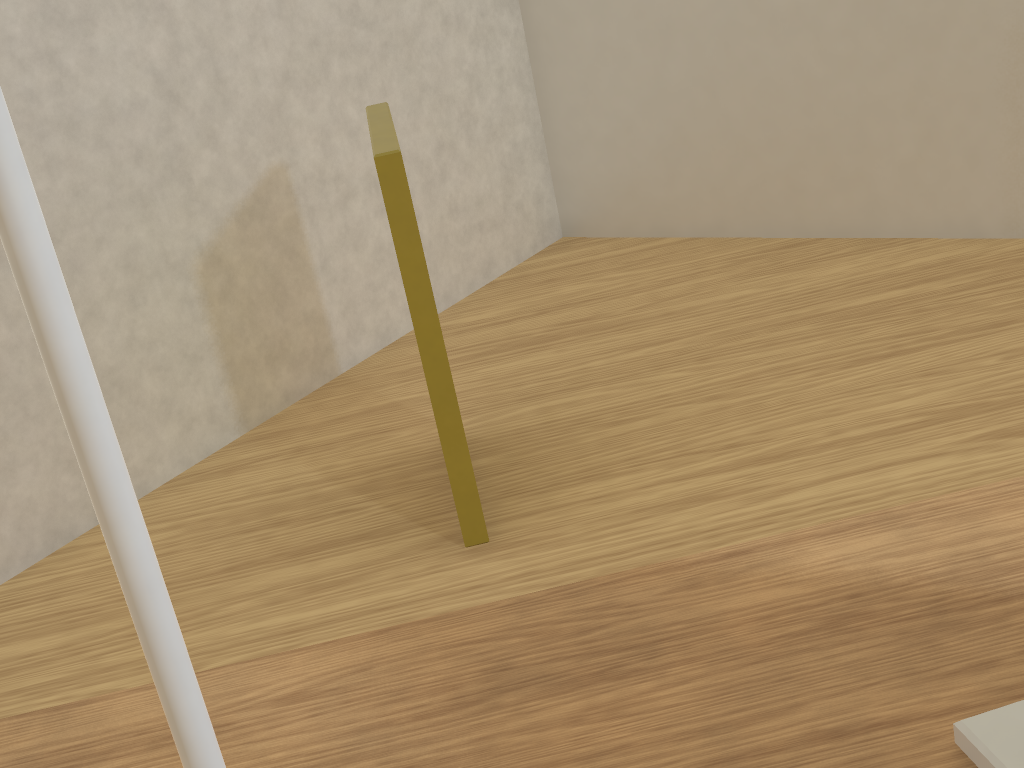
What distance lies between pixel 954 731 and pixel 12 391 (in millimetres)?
2624

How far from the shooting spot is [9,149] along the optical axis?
0.261 metres

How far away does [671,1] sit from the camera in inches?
151.13

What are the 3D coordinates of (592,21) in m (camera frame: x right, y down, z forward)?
(0.237, -1.067, 4.009)

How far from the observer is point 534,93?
422.2cm

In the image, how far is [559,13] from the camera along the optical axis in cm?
406.2

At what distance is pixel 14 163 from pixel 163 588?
0.318 feet

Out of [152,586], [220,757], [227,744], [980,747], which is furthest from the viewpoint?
[227,744]

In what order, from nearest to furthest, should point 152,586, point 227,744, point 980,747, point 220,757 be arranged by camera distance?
point 152,586, point 220,757, point 980,747, point 227,744

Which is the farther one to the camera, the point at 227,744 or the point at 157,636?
the point at 227,744

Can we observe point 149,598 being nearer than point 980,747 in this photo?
Yes

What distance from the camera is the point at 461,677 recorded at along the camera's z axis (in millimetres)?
573

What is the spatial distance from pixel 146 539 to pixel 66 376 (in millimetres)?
41

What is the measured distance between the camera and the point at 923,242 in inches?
144.58

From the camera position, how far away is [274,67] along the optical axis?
333.9 cm

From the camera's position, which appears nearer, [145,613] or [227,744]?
[145,613]

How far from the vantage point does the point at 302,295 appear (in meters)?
3.467

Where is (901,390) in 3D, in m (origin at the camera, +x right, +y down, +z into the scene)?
(0.813, 0.014, 2.841)

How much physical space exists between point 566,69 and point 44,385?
1955mm

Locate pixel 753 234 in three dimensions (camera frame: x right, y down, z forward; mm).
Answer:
(709, -439, 3998)

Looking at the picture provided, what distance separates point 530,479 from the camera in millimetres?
2792

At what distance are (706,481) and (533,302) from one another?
51.92 inches
